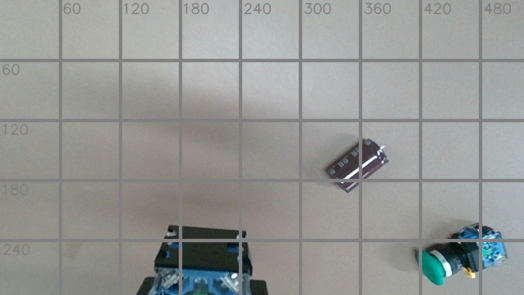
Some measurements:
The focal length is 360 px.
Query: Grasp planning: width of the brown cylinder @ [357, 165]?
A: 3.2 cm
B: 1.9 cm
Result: A
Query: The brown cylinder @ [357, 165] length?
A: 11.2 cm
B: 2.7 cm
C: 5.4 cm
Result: C
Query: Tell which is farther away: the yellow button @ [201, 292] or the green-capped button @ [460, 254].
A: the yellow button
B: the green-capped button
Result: B
